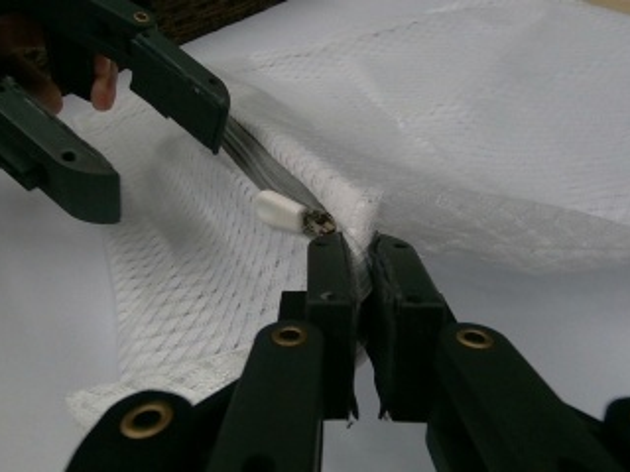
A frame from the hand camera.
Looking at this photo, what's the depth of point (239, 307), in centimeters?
16.6
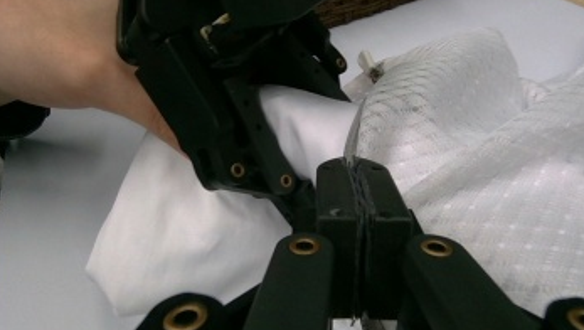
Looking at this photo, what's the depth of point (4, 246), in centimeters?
23.7
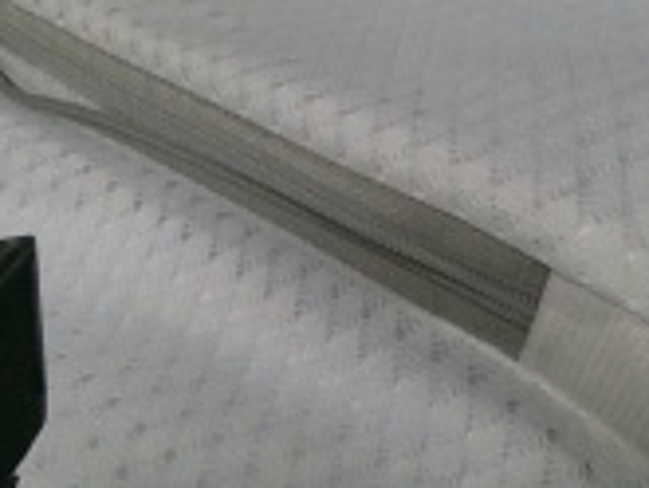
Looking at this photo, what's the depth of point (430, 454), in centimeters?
12.9
